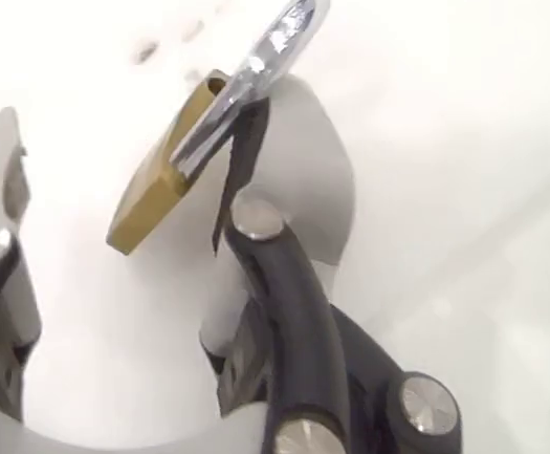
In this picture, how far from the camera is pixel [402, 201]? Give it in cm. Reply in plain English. The camera is 13.6 cm from pixel [402, 201].
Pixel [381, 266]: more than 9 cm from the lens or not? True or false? True
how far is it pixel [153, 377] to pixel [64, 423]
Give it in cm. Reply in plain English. Around 3.7 cm.
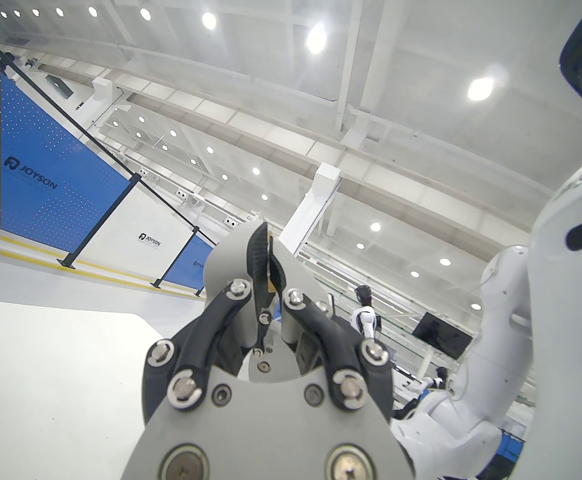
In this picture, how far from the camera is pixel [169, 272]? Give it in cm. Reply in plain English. The camera is 358.3 cm from pixel [169, 272].
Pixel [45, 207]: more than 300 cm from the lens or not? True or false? False
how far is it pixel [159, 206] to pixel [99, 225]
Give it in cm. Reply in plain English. Around 72.4 cm.
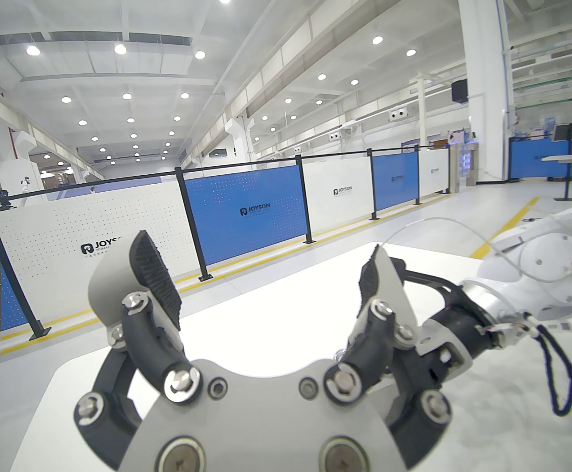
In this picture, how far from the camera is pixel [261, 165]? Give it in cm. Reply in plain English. The camera is 262.1 cm from pixel [261, 165].
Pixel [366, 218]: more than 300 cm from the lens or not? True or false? True
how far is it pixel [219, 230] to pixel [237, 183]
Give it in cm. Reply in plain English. Around 56.1 cm.
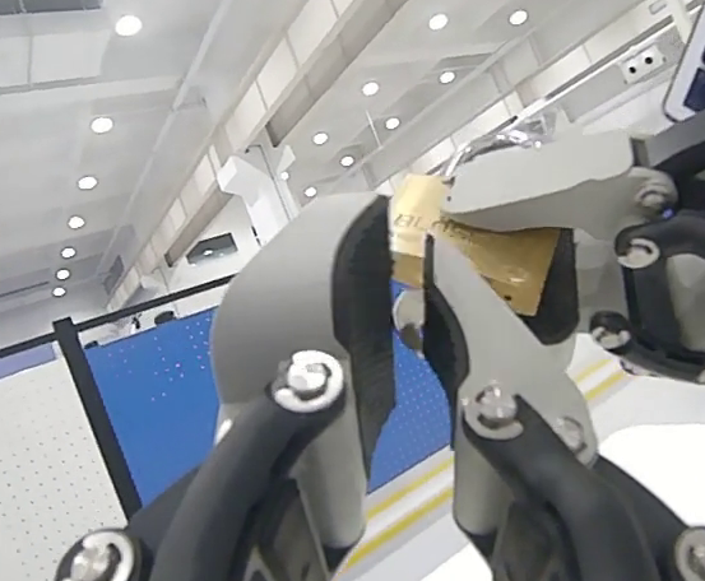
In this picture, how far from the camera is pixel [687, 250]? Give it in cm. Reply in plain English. The camera is 12.6 cm from pixel [687, 250].
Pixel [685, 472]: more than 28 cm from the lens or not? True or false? True
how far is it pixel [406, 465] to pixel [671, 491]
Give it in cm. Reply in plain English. Around 210.5 cm.
